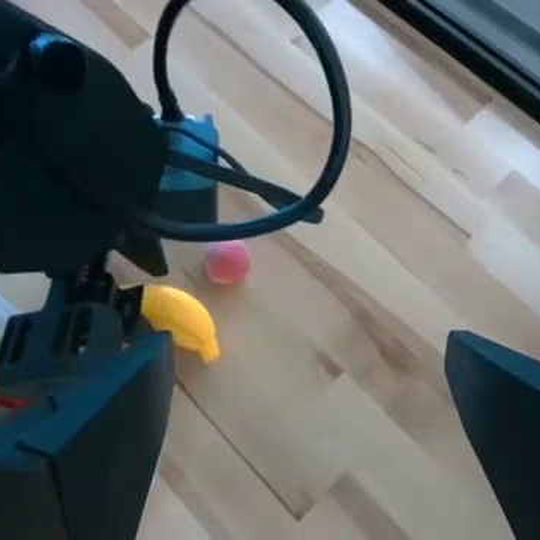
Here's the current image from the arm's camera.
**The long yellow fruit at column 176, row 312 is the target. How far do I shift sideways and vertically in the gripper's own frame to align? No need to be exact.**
left by 8 cm and down by 8 cm

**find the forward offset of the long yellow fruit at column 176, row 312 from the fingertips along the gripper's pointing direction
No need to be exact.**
19 cm

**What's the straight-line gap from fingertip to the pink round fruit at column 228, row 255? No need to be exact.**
23 cm

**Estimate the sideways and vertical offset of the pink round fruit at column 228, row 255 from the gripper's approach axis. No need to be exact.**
left by 4 cm and down by 5 cm

